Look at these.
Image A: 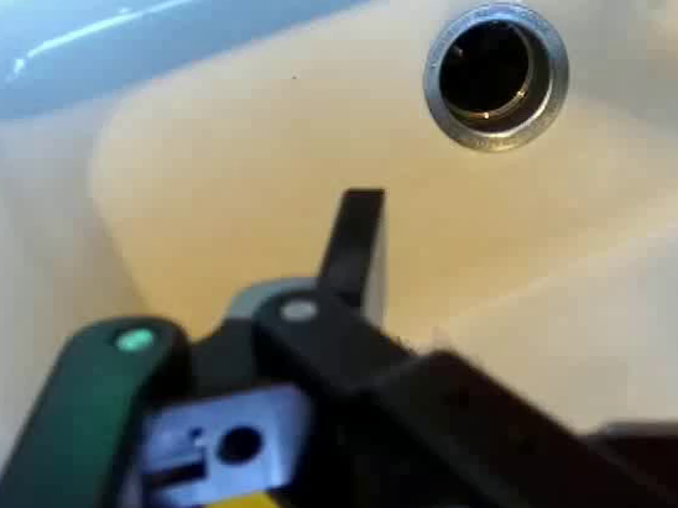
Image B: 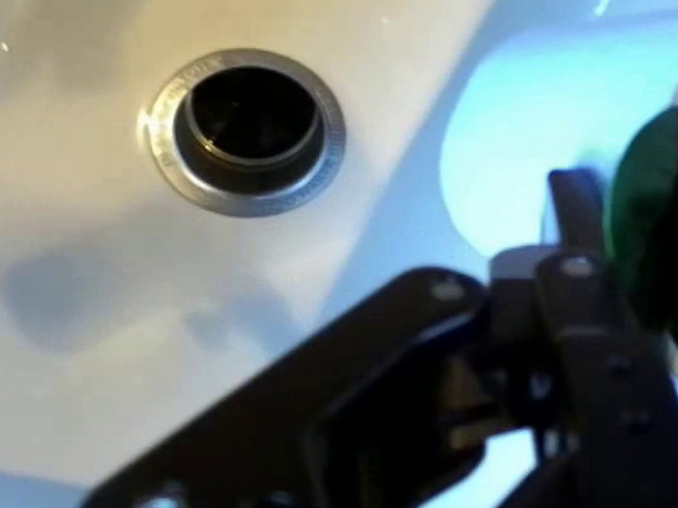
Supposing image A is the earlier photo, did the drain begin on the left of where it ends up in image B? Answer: No
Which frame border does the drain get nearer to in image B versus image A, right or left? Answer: Left
